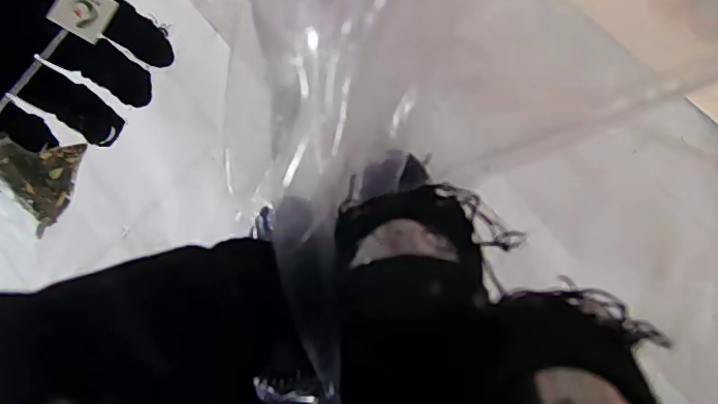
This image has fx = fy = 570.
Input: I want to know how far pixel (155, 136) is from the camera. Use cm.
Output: I'd estimate 50.5 cm.
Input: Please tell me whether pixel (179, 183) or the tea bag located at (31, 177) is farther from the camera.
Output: Pixel (179, 183) is further away.
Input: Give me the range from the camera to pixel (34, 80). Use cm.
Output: About 26.0 cm.
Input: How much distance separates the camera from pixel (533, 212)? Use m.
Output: 0.463 m, roughly.
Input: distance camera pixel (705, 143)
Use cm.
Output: Looks like 45.7 cm.
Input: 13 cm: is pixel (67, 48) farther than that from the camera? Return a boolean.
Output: true
